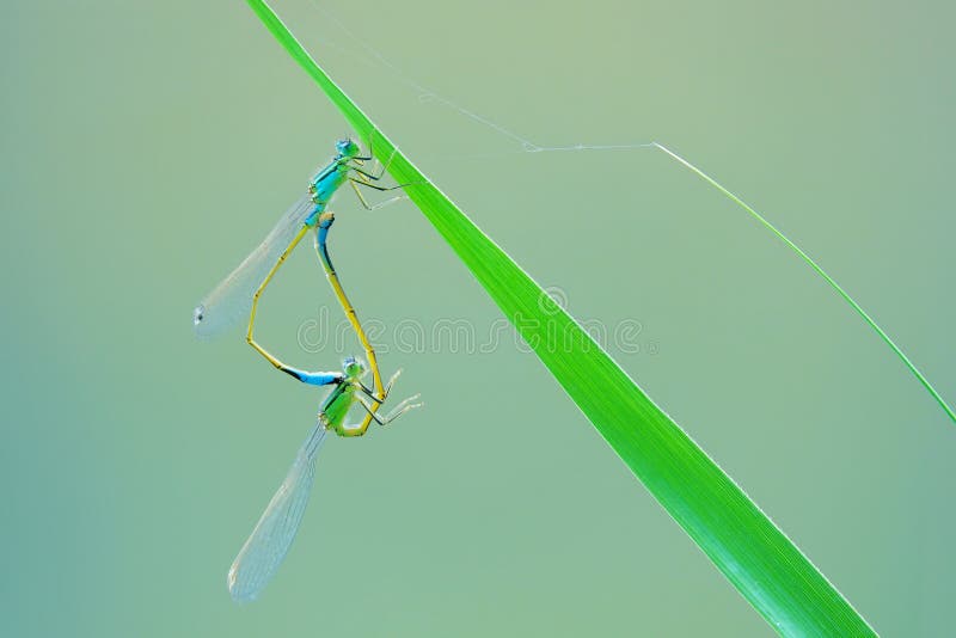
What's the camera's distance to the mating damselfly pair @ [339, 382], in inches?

3.9 in.

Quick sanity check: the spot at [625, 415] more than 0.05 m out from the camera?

Yes.

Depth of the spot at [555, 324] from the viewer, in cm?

6.6 cm.

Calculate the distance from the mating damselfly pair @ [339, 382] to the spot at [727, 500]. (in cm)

4.6 cm.

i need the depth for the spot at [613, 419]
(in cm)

6.4 cm.

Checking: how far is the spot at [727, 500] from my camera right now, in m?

0.062 m.

